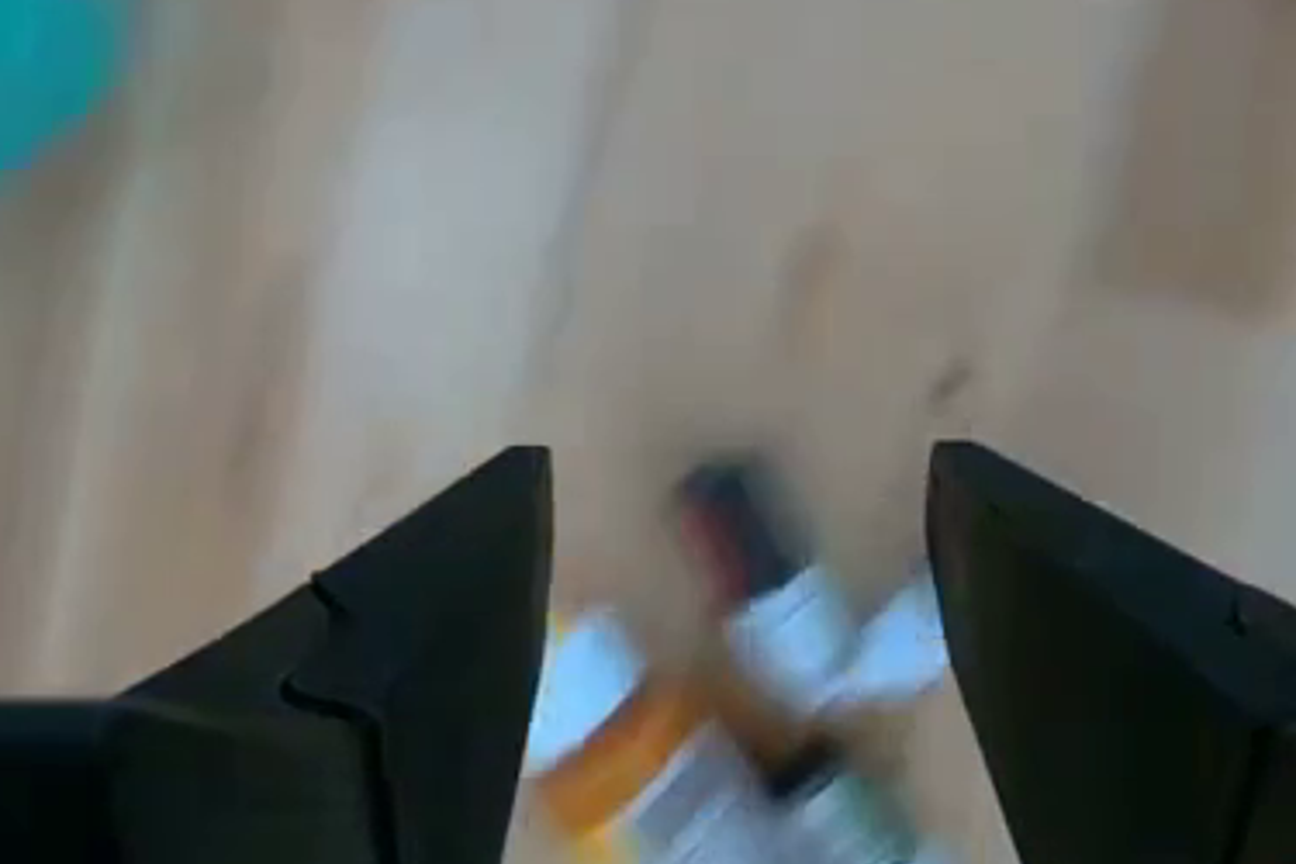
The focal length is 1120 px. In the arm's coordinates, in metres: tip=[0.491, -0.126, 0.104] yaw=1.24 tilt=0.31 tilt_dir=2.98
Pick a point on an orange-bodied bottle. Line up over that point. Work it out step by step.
Orange-bodied bottle: pixel (651, 796)
Spot straight below the gripper: (731, 384)
Offset right in the image ≈ -0.014 m
Offset up in the image ≈ -0.067 m
Image right, in the arm's axes = (cos(yaw), sin(yaw)) = (cos(1.24), sin(1.24)) = (0.325, 0.946)
Image up, in the arm's axes = (-sin(yaw), cos(yaw)) = (-0.946, 0.325)
Move = offset right × image right + offset up × image up = -0.014 × (0.325, 0.946) + (-0.067) × (-0.946, 0.325) = (0.059, -0.035) m
Goal = tip + move = (0.491, -0.126) + (0.059, -0.035) = (0.550, -0.161) m
Distance to move = √(0.059² + (-0.035)²) = 0.069 m
Lined up already (within 0.02 m)? 0.069 ≥ 0.02, so no
